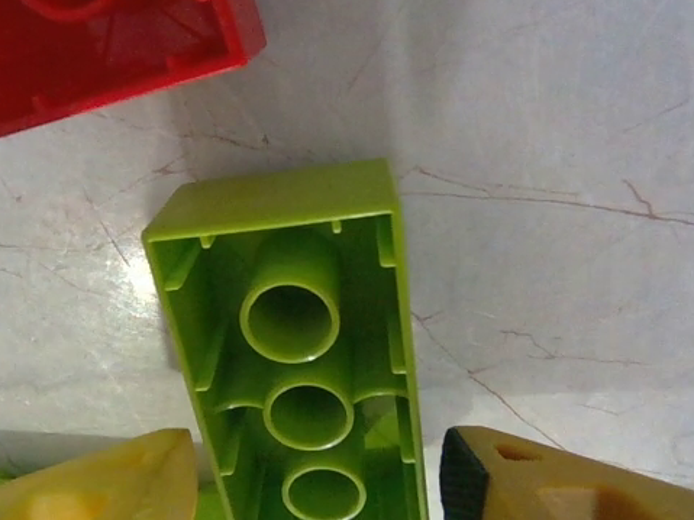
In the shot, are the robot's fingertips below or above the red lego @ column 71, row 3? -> Below
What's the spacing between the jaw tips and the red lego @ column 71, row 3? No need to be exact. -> 3 in
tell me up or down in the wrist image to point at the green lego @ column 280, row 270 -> Up
